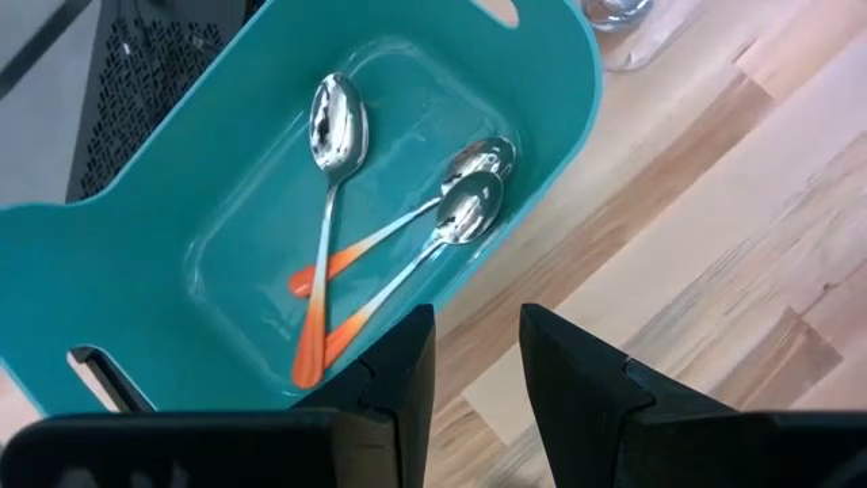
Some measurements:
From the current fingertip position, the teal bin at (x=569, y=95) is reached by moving 5 cm right, 5 cm up and 11 cm forward.
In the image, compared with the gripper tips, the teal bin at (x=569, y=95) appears higher.
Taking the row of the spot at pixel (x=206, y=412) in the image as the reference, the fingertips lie above it.
